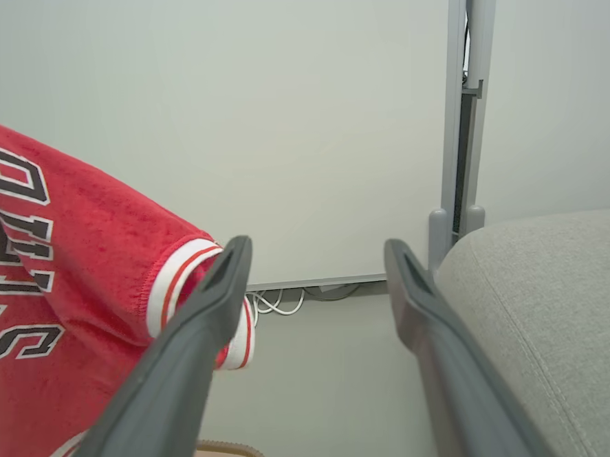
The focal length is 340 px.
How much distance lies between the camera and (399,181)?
0.710 metres

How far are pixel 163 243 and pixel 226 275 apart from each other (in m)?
0.075

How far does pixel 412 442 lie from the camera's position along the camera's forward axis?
1.769ft

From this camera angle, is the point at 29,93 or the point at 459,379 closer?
the point at 459,379

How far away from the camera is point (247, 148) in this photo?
701mm

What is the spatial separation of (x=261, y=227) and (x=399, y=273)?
706 millimetres

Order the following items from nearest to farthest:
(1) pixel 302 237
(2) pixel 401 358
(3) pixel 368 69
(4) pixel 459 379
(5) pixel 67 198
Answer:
(4) pixel 459 379 → (5) pixel 67 198 → (3) pixel 368 69 → (2) pixel 401 358 → (1) pixel 302 237

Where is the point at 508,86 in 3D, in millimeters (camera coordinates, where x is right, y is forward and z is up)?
(379, 604, 265)

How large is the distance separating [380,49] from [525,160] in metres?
0.371

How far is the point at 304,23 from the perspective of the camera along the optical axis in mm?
588

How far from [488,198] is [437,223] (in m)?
0.119

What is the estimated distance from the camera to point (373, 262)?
31.75 inches

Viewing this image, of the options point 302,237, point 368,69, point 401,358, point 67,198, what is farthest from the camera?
point 302,237

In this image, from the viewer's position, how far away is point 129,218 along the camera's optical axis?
15.9cm

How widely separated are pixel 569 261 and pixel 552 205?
0.468 meters

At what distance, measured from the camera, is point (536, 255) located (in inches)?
14.06

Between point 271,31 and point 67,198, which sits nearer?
point 67,198

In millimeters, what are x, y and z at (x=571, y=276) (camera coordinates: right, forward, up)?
(259, 310, -47)

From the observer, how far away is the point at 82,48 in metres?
0.634

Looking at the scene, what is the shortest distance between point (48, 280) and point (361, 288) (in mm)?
805

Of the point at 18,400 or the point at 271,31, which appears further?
the point at 271,31

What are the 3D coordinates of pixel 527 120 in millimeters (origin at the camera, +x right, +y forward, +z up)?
(432, 628, 210)

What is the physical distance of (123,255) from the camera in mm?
153
